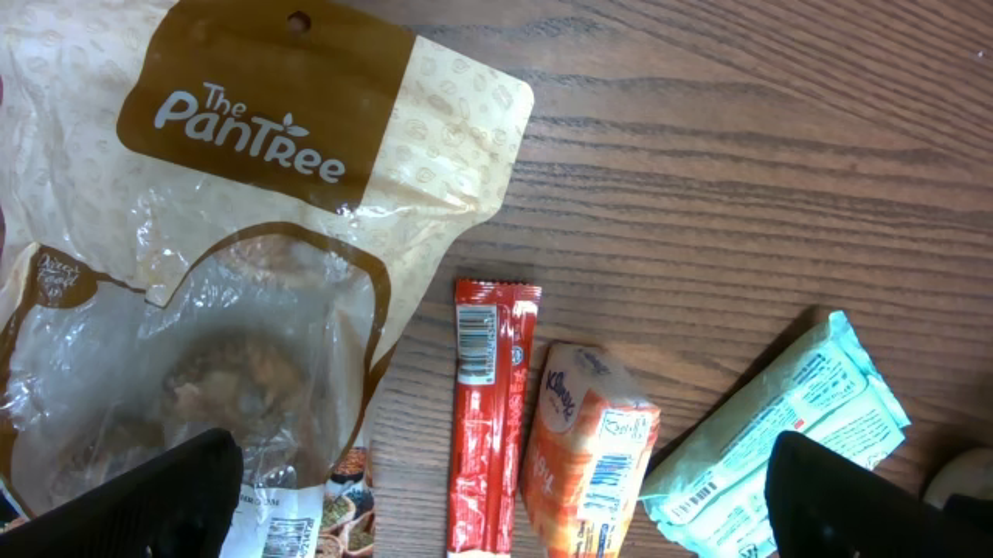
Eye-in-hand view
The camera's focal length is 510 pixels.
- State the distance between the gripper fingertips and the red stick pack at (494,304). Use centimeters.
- 10.3 centimetres
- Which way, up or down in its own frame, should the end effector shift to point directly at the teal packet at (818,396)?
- down
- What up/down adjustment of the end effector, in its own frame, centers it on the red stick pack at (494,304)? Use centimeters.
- 2.2 centimetres down
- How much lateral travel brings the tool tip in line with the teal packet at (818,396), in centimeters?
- 14.4 centimetres to the right
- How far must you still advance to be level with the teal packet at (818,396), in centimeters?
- 10.8 centimetres
